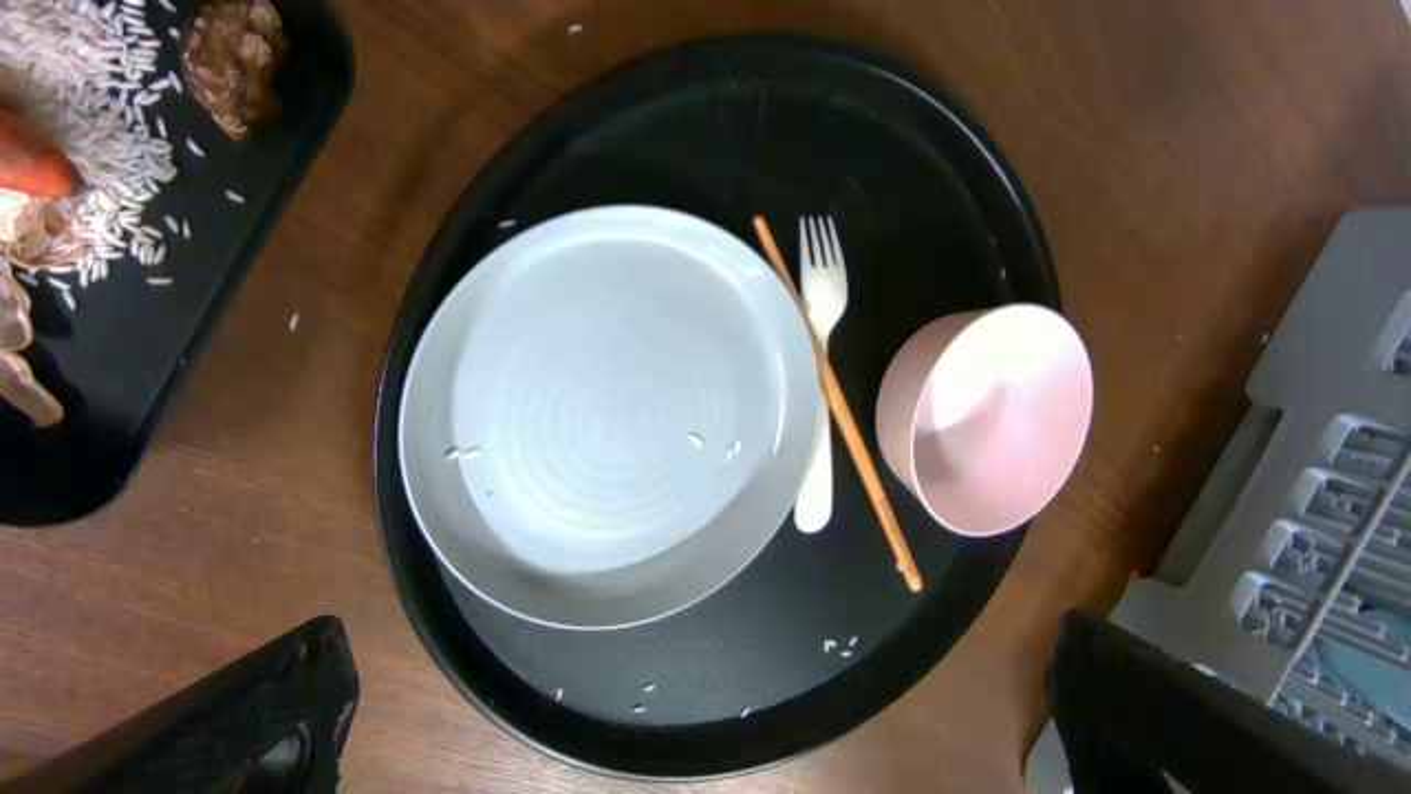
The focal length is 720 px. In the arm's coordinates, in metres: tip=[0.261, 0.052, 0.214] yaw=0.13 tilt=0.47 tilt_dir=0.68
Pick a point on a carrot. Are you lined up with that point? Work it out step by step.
Carrot: pixel (36, 168)
Where the gripper would land: (493, 371)
Offset right in the picture ~ -0.134 m
Offset up in the picture ~ 0.074 m
Picture right, in the arm's axes = (cos(yaw), sin(yaw)) = (cos(0.13), sin(0.13)) = (0.992, 0.130)
Picture up, in the arm's axes = (-sin(yaw), cos(yaw)) = (-0.130, 0.992)
Move = offset right * picture right + offset up * picture up = -0.134 * (0.992, 0.130) + 0.074 * (-0.130, 0.992) = (-0.143, 0.056) m
New position = tip + move = (0.261, 0.052) + (-0.143, 0.056) = (0.118, 0.108) m
Length of the move = sqrt((-0.143)**2 + 0.056**2) = 0.154 m
Lined up (within 0.02 m)? 0.154 >= 0.02, so no
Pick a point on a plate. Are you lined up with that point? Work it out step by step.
Plate: pixel (614, 398)
Where the gripper would land: (493, 371)
Offset right in the picture ~ 0.051 m
Offset up in the picture ~ -0.016 m
Picture right, in the arm's axes = (cos(yaw), sin(yaw)) = (cos(0.13), sin(0.13)) = (0.992, 0.130)
Picture up, in the arm's axes = (-sin(yaw), cos(yaw)) = (-0.130, 0.992)
Move = offset right * picture right + offset up * picture up = 0.051 * (0.992, 0.130) + (-0.016) * (-0.130, 0.992) = (0.053, -0.009) m
New position = tip + move = (0.261, 0.052) + (0.053, -0.009) = (0.314, 0.043) m
Length of the move = sqrt(0.053**2 + (-0.009)**2) = 0.054 m
Lined up (within 0.02 m)? 0.054 >= 0.02, so no
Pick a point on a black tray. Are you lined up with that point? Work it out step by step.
Black tray: pixel (772, 124)
Where the gripper would land: (493, 371)
Offset right in the picture ~ 0.128 m
Offset up in the picture ~ 0.105 m
Picture right, in the arm's axes = (cos(yaw), sin(yaw)) = (cos(0.13), sin(0.13)) = (0.992, 0.130)
Picture up, in the arm's axes = (-sin(yaw), cos(yaw)) = (-0.130, 0.992)
Move = offset right * picture right + offset up * picture up = 0.128 * (0.992, 0.130) + 0.105 * (-0.130, 0.992) = (0.113, 0.121) m
New position = tip + move = (0.261, 0.052) + (0.113, 0.121) = (0.374, 0.173) m
Length of the move = sqrt(0.113**2 + 0.121**2) = 0.166 m
Lined up (within 0.02 m)? 0.166 >= 0.02, so no
